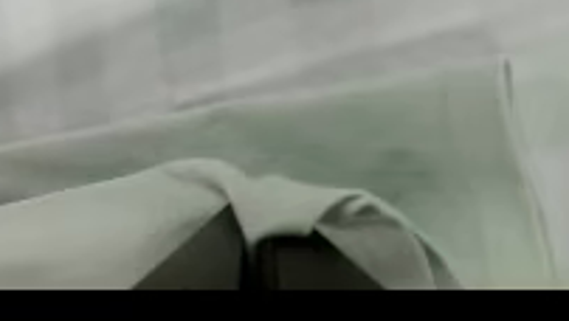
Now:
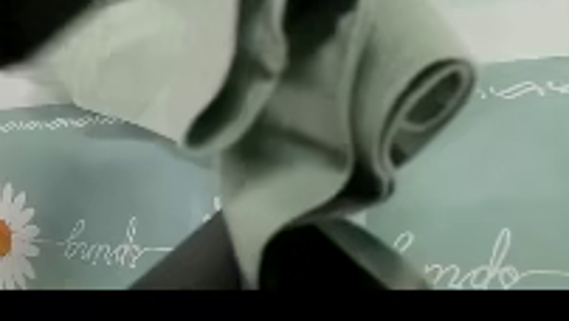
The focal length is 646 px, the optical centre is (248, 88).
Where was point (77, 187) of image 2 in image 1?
out of view
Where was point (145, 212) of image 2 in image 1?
out of view
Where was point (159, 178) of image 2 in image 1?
out of view
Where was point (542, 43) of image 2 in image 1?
out of view
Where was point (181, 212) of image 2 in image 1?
out of view
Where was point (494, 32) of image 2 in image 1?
out of view
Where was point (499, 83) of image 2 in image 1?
out of view
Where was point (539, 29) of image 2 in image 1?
out of view
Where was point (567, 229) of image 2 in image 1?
out of view
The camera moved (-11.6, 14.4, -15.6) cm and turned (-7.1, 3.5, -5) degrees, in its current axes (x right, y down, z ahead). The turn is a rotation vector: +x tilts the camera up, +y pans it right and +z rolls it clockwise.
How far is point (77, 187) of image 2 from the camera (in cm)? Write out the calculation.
Match in image 1: out of view, so can't triangulate
Estimated depth ≈ 61.1 cm
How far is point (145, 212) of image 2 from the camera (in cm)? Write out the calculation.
Match in image 1: out of view, so can't triangulate
Estimated depth ≈ 56.7 cm
